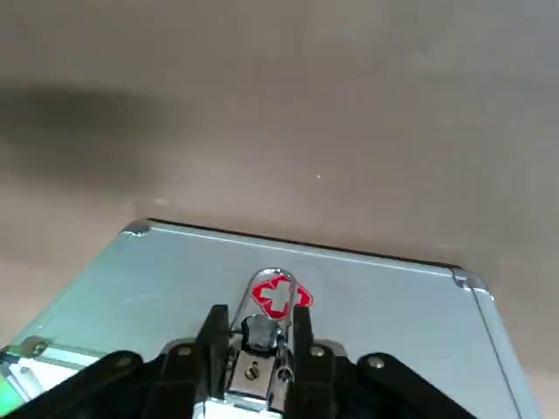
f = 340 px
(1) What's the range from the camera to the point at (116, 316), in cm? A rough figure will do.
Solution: 17 cm.
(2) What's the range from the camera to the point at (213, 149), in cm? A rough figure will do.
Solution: 21 cm.
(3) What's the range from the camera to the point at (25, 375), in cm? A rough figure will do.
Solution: 15 cm.
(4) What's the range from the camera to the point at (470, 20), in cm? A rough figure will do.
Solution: 15 cm.
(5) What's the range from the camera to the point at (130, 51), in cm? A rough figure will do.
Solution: 19 cm.
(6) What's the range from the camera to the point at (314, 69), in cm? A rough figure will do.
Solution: 17 cm.
